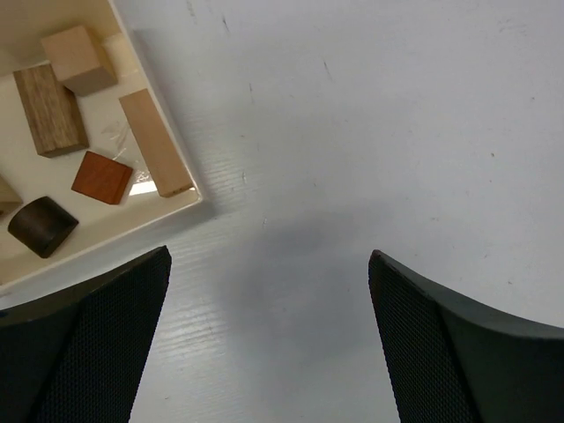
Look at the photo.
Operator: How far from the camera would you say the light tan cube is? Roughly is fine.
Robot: About 230 millimeters
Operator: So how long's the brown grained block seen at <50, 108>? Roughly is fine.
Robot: About 61 millimeters
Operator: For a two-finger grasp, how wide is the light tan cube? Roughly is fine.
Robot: About 40 millimeters
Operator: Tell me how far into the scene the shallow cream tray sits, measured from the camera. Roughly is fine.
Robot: About 266 millimeters
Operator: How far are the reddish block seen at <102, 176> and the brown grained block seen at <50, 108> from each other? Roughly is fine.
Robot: About 57 millimeters
